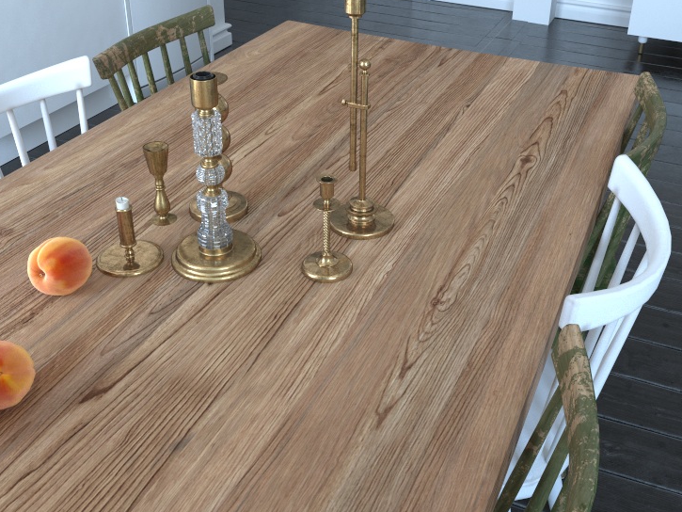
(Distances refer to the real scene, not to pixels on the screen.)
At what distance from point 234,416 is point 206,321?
0.65 feet

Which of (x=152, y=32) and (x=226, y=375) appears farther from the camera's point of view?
(x=152, y=32)

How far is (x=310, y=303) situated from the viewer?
1.23m

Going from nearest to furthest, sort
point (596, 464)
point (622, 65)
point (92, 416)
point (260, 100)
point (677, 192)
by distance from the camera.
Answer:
point (596, 464)
point (92, 416)
point (260, 100)
point (677, 192)
point (622, 65)

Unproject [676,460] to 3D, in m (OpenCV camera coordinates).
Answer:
(0.78, 0.47, 1.92)

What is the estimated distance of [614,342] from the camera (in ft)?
3.95

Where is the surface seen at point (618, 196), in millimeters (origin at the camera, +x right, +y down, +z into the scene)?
(465, -99, 1358)

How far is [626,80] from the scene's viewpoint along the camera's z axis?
6.59 ft

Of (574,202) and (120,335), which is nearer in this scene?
(120,335)

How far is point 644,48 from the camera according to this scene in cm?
444

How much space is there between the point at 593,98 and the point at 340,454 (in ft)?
4.12

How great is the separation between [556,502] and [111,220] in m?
0.87

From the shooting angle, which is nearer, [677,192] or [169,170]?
[169,170]

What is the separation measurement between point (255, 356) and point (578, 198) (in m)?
0.70

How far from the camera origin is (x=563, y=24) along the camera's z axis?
188 inches

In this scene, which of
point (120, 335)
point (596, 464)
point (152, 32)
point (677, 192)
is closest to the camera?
point (596, 464)

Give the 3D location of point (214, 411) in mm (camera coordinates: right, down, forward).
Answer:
(-153, 188, 1041)

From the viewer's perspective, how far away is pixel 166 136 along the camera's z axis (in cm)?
171

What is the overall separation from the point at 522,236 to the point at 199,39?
1.13 metres

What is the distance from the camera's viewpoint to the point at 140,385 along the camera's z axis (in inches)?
42.7

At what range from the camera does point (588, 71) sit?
6.79 feet

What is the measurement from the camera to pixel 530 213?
145 cm

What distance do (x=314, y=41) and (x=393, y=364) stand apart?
135 cm
